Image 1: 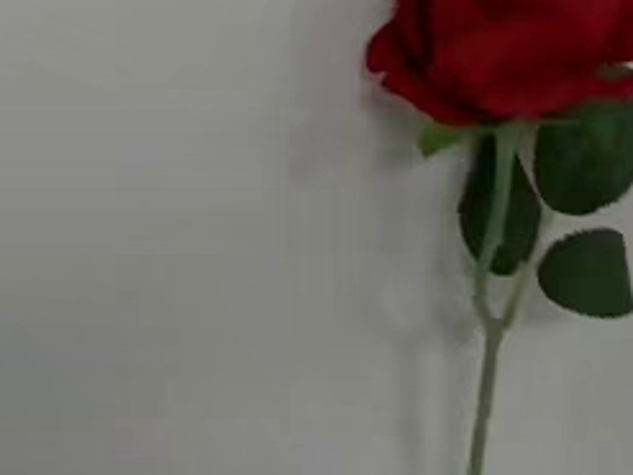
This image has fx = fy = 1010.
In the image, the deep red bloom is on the right.
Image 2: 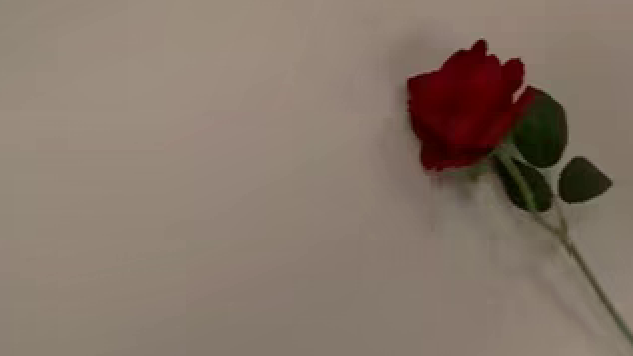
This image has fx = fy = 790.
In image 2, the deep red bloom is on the right.
